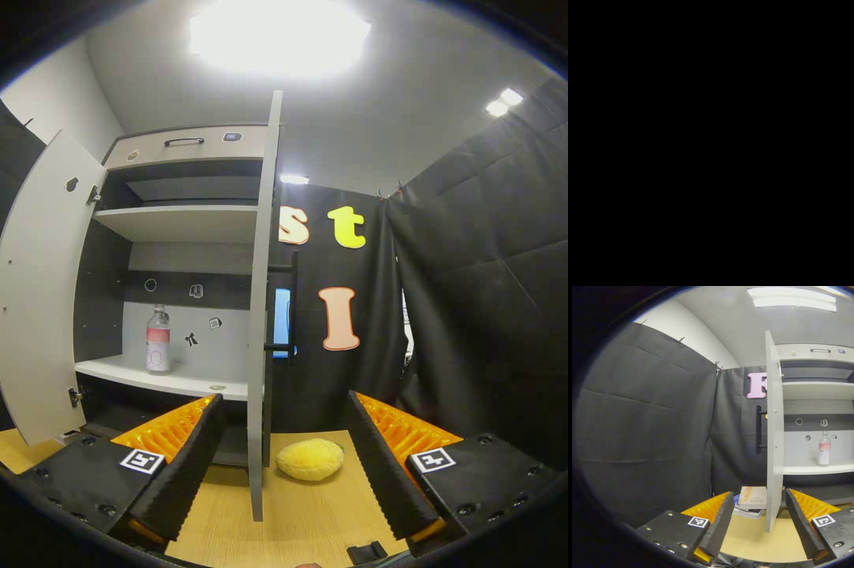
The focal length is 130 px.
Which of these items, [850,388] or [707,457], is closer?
[850,388]

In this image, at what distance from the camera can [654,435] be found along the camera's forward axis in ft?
2.660

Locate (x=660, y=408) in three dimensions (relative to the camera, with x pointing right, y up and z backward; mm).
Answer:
(-397, 143, -852)

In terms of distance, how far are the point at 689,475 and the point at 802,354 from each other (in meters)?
1.246

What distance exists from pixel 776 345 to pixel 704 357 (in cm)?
86.1

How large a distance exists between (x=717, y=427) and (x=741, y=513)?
930 millimetres

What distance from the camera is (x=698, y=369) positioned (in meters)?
1.148

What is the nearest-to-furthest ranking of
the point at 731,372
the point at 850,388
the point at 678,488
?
the point at 850,388, the point at 678,488, the point at 731,372

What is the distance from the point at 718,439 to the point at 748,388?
711 mm

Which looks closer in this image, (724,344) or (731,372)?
(731,372)

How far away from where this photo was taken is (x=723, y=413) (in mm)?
1271

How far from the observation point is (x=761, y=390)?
4.050ft

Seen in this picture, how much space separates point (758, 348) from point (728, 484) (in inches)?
133.88

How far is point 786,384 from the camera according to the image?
0.525 meters

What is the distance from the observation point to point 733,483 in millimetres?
1076

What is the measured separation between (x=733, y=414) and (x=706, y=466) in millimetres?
646

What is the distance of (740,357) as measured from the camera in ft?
10.293

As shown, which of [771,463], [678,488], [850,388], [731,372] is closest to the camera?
[771,463]

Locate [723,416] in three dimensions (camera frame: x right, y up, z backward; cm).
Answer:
(10.6, 11.8, -125.5)

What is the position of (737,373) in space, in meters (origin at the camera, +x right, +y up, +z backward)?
(0.254, 0.751, -1.394)

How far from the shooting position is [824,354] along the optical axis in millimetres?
347

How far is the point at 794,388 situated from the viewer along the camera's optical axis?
0.543 meters

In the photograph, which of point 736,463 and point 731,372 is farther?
point 731,372
